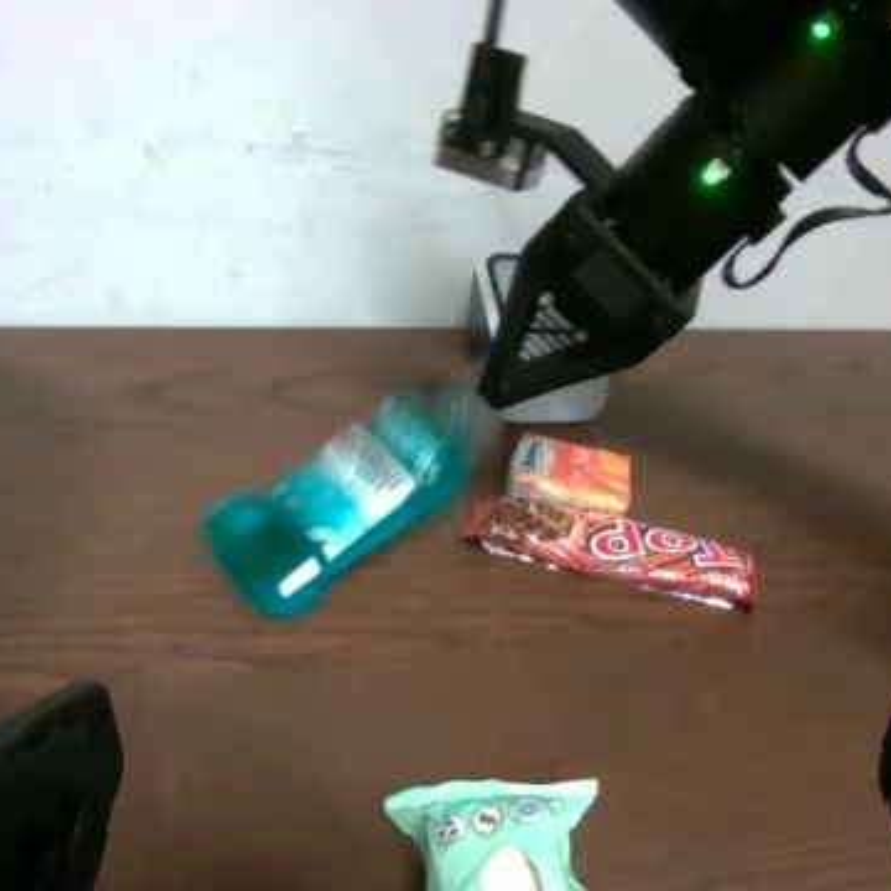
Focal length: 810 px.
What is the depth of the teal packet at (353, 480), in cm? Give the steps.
True size: about 6.2 cm
Endpoints: (329, 440), (390, 539)
Size in pixels = sqrt((390 - 329)^2 + (539 - 440)^2) = 116 px
Depth = focal length * true size / size in pixels = 810 * 6.2 / 116 = 43.3 cm
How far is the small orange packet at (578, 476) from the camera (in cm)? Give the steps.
True size: about 7.7 cm
Endpoints: (511, 463), (630, 486)
Size in pixels = sqrt((630 - 511)^2 + (486 - 463)^2) = 121 px
Depth = focal length * true size / size in pixels = 810 * 7.7 / 121 = 51.5 cm
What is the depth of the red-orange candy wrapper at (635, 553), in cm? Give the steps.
True size: about 16.8 cm
Endpoints: (473, 515), (752, 581)
Size in pixels = sqrt((752 - 473)^2 + (581 - 515)^2) = 287 px
Depth = focal length * true size / size in pixels = 810 * 16.8 / 287 = 47.4 cm
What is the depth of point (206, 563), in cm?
43.1
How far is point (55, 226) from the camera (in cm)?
57.3
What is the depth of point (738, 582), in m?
0.462
